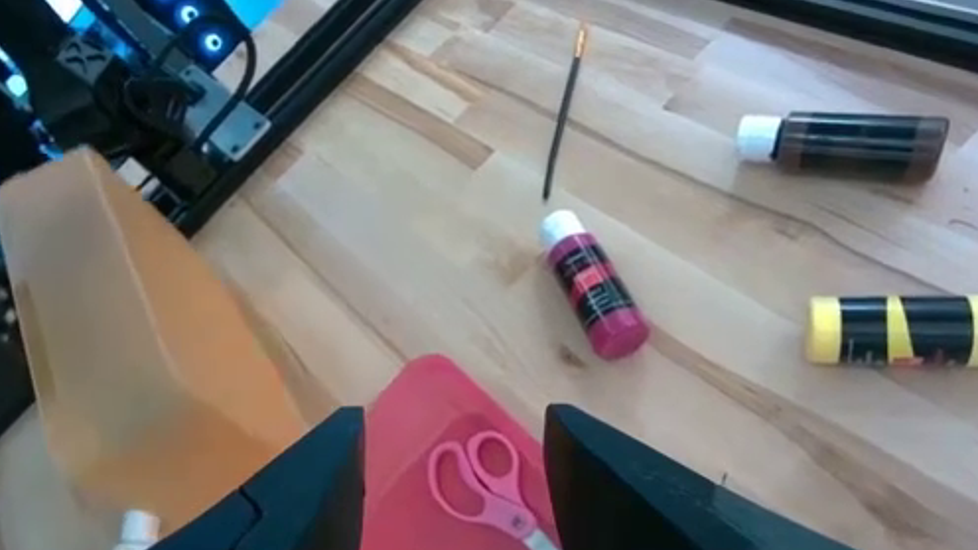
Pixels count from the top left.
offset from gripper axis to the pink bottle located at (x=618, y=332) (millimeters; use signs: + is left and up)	(-107, -71)
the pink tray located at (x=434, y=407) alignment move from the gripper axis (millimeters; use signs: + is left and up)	(-5, -126)
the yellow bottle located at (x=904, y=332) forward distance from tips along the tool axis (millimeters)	184
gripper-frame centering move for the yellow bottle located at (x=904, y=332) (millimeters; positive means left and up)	(-222, -49)
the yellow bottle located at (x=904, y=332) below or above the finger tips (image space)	above
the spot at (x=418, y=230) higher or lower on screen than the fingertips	higher
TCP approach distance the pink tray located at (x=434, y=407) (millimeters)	257
